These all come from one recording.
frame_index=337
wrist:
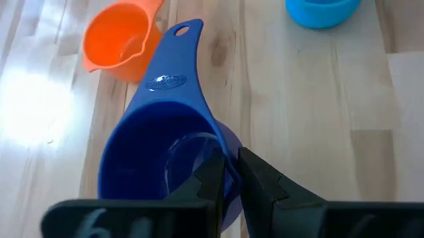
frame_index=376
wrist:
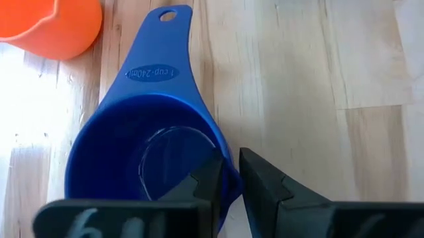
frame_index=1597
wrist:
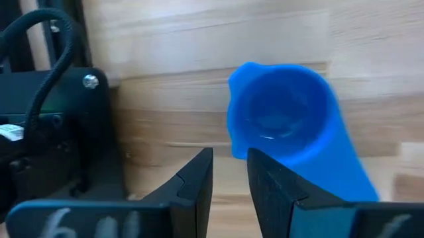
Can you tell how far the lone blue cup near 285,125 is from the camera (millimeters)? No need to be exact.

145 millimetres.

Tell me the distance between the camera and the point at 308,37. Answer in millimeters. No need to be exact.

138 millimetres.

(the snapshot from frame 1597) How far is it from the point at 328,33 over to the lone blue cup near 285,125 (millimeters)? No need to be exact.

65 millimetres.

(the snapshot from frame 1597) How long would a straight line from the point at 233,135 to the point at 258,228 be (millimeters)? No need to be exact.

98 millimetres.

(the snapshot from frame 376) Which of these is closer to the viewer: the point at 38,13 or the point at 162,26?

The point at 162,26.

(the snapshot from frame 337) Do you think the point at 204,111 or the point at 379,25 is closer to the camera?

The point at 204,111.

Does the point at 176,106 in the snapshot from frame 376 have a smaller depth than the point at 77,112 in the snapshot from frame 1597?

Yep.

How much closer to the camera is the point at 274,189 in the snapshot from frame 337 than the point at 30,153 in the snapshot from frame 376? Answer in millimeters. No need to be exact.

120 millimetres.

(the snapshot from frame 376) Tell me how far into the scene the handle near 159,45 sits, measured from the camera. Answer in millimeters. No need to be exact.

122 millimetres.

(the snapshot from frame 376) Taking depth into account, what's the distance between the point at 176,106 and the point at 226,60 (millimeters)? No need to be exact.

65 millimetres.

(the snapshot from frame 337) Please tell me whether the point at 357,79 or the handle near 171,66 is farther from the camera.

The point at 357,79.

